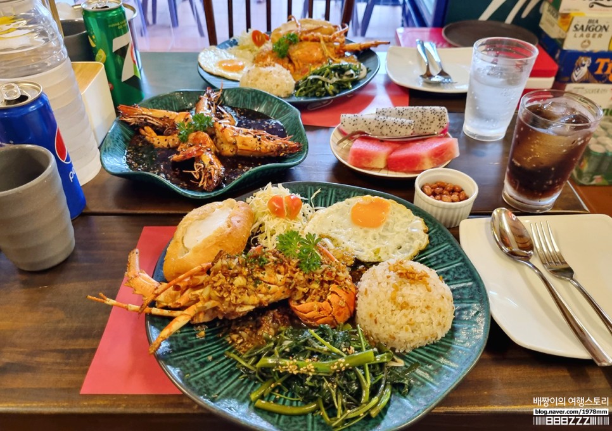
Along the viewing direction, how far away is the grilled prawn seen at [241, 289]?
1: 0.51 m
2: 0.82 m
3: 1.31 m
1
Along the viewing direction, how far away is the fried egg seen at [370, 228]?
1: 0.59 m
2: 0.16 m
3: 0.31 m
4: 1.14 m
1
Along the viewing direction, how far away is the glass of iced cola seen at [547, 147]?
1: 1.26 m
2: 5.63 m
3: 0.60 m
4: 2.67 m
3
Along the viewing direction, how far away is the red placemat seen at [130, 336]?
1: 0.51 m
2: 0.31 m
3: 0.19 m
1
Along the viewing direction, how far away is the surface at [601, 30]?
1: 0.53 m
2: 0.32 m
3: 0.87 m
3
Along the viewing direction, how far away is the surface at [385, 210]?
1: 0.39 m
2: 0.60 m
2
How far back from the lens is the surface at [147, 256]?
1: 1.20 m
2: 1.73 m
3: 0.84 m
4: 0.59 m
4
